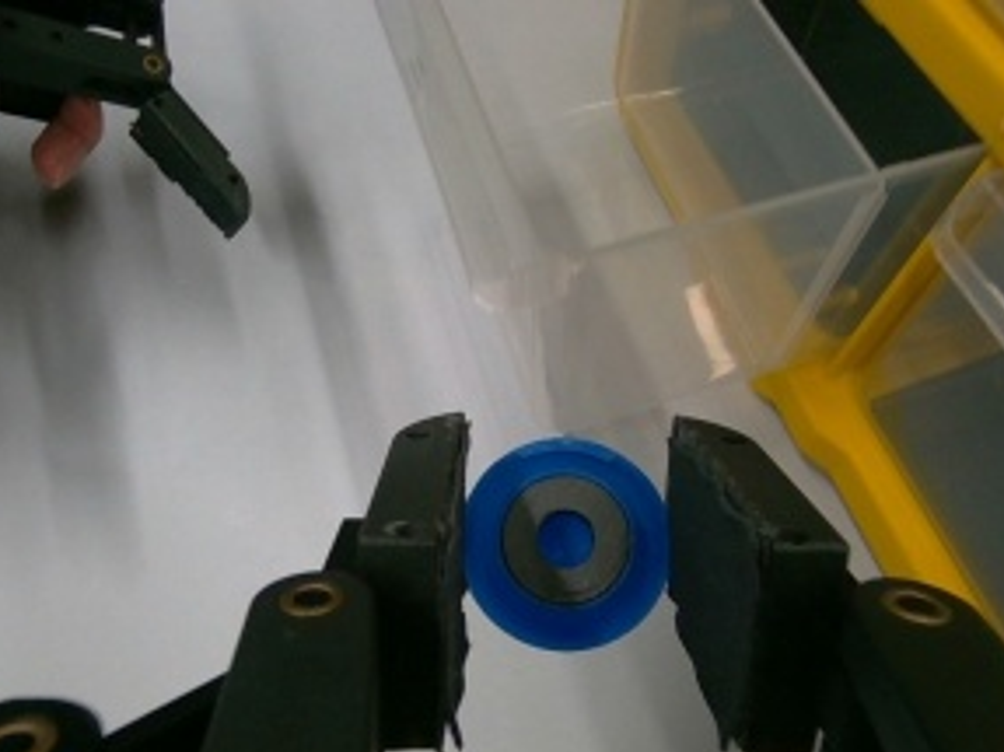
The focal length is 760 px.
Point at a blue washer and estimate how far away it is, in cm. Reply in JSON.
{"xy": [568, 515], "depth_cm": 8.7}
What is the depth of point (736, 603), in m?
0.075
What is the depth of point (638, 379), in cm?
19.1
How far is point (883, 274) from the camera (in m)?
0.175
